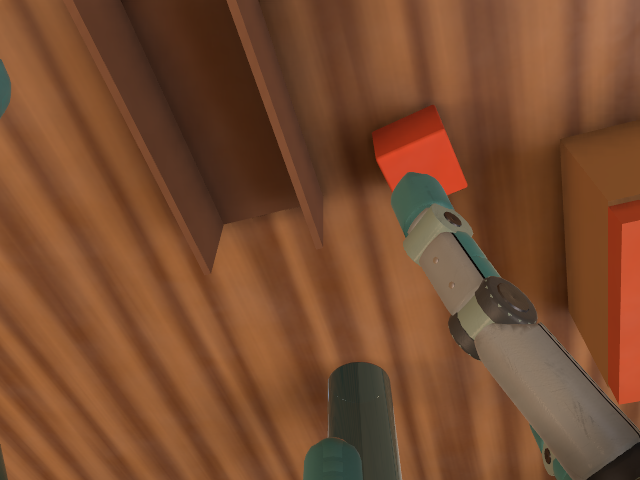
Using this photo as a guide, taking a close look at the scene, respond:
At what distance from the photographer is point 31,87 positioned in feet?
1.345

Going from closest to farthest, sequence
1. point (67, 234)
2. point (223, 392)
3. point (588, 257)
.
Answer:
point (588, 257), point (67, 234), point (223, 392)

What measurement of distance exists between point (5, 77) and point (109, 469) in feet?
2.196

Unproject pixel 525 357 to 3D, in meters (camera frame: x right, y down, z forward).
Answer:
(0.052, 0.030, 0.146)

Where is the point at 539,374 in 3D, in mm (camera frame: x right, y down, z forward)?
(55, 34, 143)

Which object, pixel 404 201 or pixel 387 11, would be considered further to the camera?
pixel 387 11

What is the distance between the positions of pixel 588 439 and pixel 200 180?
355mm

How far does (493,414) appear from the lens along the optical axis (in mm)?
616

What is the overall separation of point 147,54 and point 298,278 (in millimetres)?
223

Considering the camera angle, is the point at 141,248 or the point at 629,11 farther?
the point at 141,248

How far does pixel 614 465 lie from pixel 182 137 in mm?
361

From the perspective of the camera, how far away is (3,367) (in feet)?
1.895

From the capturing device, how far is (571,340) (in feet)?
1.809

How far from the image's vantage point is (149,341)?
55.5 cm

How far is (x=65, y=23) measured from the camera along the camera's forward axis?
0.384m

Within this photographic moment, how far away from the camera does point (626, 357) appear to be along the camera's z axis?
408mm

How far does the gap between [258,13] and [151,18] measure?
73mm

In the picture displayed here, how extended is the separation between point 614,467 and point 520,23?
1.070 feet

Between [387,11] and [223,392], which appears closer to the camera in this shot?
[387,11]

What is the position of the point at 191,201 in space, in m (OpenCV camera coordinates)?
(-0.093, -0.028, 0.412)

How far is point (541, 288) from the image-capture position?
1.687ft

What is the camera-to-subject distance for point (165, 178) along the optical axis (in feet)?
1.235

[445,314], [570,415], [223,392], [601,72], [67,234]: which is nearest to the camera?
[570,415]
